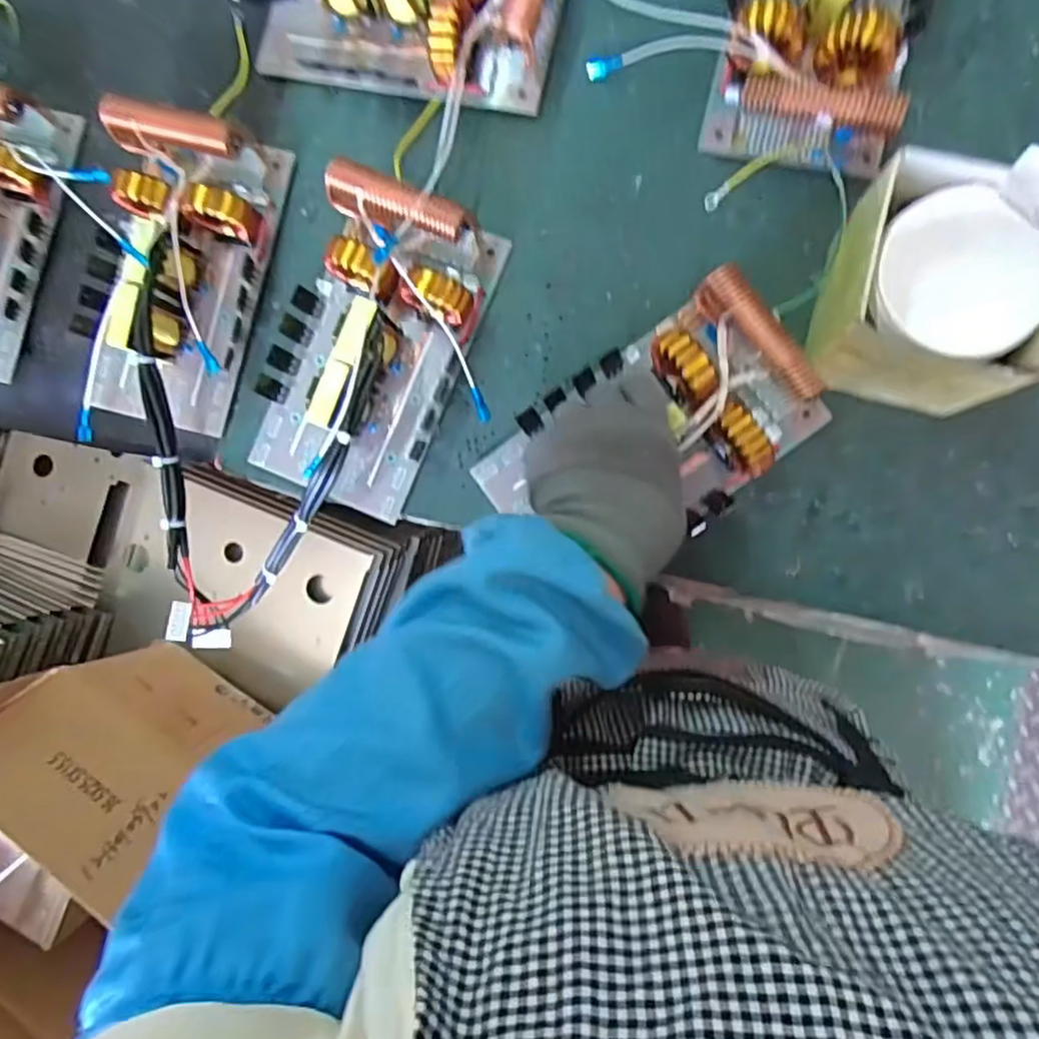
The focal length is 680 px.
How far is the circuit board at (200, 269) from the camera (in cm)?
51.1
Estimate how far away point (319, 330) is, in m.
0.459
